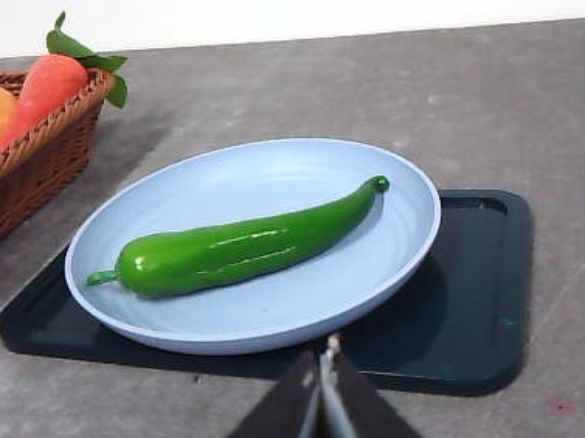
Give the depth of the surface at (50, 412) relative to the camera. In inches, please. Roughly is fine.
Around 12 in

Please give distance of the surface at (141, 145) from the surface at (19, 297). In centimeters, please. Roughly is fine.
Around 21 cm

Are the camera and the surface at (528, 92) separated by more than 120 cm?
No

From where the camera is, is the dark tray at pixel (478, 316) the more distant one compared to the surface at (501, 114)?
No

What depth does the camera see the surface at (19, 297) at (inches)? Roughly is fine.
Around 15 in

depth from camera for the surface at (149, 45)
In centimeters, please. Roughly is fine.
Around 81 cm

